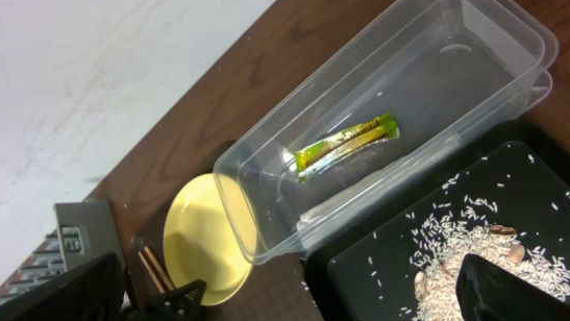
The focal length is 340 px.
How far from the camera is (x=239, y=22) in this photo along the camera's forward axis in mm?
536

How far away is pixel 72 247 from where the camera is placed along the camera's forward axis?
57.2cm

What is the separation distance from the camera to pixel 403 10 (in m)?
0.313

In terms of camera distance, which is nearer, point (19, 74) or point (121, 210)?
point (19, 74)

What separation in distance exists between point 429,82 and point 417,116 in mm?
39

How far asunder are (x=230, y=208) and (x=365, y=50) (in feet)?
0.711

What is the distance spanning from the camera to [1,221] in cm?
68.1

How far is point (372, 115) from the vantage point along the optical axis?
0.400 meters

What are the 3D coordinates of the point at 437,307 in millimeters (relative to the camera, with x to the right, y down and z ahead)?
(149, 144, 328)

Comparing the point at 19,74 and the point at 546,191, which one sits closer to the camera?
the point at 546,191

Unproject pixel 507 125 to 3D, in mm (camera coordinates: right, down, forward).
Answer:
(213, -33, 320)

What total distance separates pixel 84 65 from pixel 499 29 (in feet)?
1.690

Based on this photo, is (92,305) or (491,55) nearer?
(92,305)

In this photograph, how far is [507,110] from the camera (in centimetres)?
29.8

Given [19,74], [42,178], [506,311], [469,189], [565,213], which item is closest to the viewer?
[506,311]

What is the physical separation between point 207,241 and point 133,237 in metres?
0.182

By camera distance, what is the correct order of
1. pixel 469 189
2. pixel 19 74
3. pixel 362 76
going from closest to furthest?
pixel 469 189 < pixel 362 76 < pixel 19 74

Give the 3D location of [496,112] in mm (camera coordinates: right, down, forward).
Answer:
(175, -40, 276)

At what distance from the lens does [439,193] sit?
0.347 metres

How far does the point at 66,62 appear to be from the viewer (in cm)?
47.2

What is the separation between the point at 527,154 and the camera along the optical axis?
31.1 centimetres

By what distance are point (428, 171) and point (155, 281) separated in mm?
458

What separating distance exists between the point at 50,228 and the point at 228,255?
0.541 m
